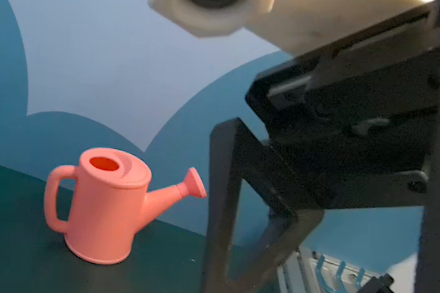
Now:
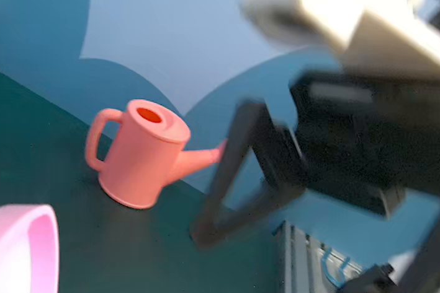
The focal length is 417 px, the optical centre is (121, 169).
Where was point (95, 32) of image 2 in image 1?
[37, 85]
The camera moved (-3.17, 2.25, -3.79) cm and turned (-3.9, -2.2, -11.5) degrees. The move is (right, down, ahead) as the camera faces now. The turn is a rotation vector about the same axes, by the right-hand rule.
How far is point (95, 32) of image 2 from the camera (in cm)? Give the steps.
In image 1: (37, 85)
Lens distortion: small, but non-square pixels can throw off triangulation
Depth by eye ~ 67.6 cm
